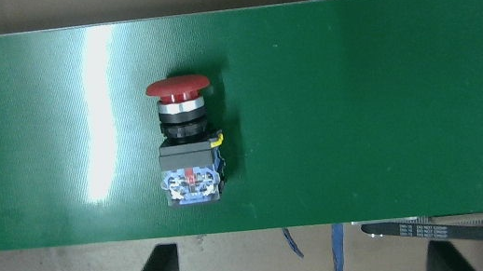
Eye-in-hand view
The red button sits 133 mm from the gripper's fingertips.
